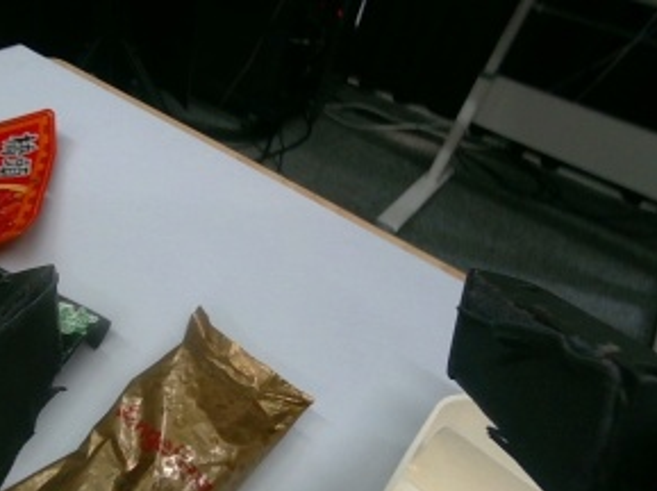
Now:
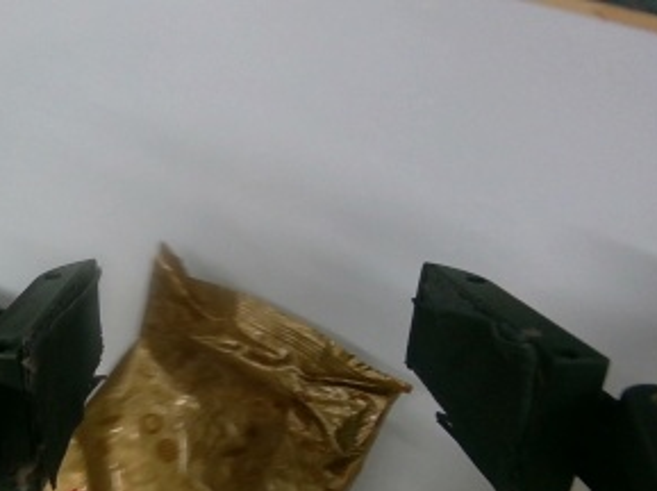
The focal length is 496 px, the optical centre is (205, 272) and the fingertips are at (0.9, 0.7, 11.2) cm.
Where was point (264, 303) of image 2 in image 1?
[244, 351]
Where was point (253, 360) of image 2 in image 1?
[234, 375]
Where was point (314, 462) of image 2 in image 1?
[259, 425]
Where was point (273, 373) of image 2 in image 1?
[243, 384]
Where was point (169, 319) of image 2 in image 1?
[195, 344]
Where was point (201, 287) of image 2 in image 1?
[214, 334]
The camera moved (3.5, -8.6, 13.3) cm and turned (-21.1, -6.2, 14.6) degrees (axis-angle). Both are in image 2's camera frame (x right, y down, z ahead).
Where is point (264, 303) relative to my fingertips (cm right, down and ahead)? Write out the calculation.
Match in image 1: (244, 351)
Lens distortion: small
Without the rotation = (244, 351) rotated by (21.1, 6.2, -14.6) degrees = (295, 148)
Shift in y = 148 - 303 = -155 px
Pixels from centre = 148 - 272 = -124 px
Depth = (focal length * move down - pixels from centre * move ahead) / shift = (496 * (-8.6) - (-124) * 13.3) / (-155) = (-4265.6 - (-1649.2)) / (-155) = -2616.4 / (-155) = 16.9 cm
Right of the camera = (x - centre x) * depth / focal length = (264 - 205) * 16.9 / 496 = 2.0 cm
Down from the camera = (y - centre y) * depth / focal length = (303 - 272) * 16.9 / 496 = 1.1 cm
From the fingertips = (right, down, depth) - fingertips = (2.0, 1.1, 16.9) - (0.9, 0.7, 11.2) = (1.1, 0.4, 5.7) cm
Would the fingertips close on that exact spot? no
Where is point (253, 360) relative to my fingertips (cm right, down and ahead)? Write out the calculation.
Match in image 1: (234, 375)
Lens distortion: small
Without the rotation = (234, 375) rotated by (21.1, 6.2, -14.6) degrees = (290, 174)
Shift in y = 174 - 360 = -186 px
Pixels from centre = 174 - 272 = -98 px
Depth = (focal length * move down - pixels from centre * move ahead) / shift = (496 * (-8.6) - (-98) * 13.3) / (-186) = (-4265.6 - (-1303.4)) / (-186) = -2962.2 / (-186) = 15.9 cm
Right of the camera = (x - centre x) * depth / focal length = (253 - 205) * 15.9 / 496 = 1.5 cm
Down from the camera = (y - centre y) * depth / focal length = (360 - 272) * 15.9 / 496 = 2.8 cm
From the fingertips = (right, down, depth) - fingertips = (1.5, 2.8, 15.9) - (0.9, 0.7, 11.2) = (0.6, 2.1, 4.7) cm
Would the fingertips close on that exact spot? no
